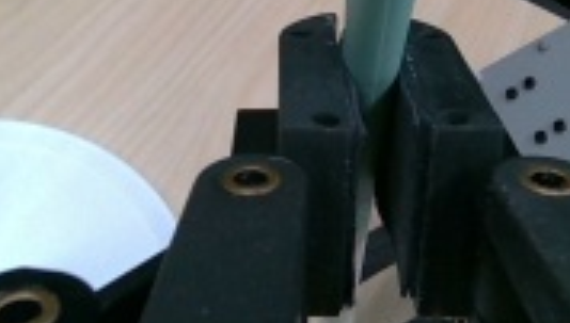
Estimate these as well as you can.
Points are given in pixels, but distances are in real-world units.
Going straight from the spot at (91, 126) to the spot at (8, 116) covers 0.04 m.
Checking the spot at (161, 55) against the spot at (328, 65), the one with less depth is the spot at (328, 65).
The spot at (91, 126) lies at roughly 0.38 m from the camera.
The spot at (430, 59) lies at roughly 0.10 m from the camera.
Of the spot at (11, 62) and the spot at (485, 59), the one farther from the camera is the spot at (485, 59).
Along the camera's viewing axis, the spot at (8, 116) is 0.38 m out.
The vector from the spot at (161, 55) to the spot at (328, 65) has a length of 0.33 m.
